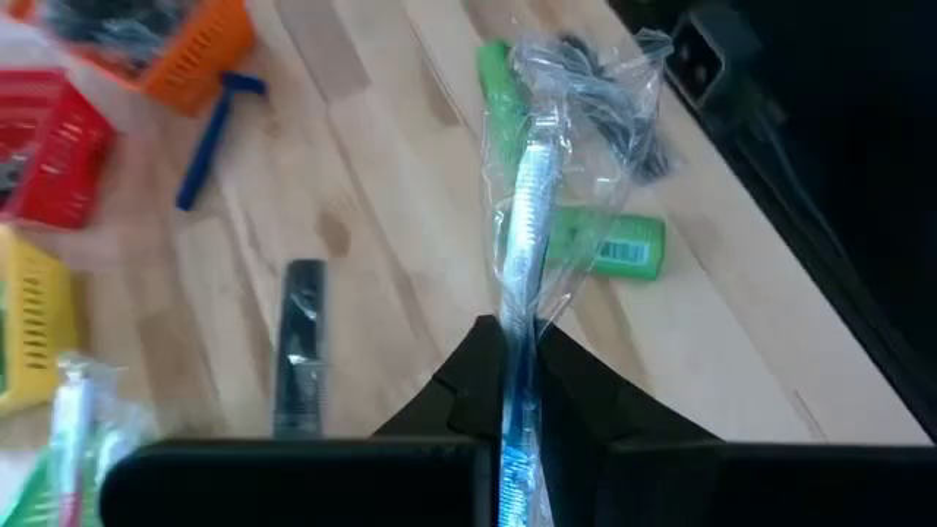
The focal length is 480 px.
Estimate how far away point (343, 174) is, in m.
0.34
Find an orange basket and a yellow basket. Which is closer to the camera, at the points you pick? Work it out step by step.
Orange basket: pixel (213, 43), depth ≈ 34.2 cm
Yellow basket: pixel (40, 331), depth ≈ 29.4 cm
Depths: 29.4 < 34.2
Closer to the camera: yellow basket
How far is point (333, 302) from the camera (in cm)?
31.1
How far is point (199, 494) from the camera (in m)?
0.04
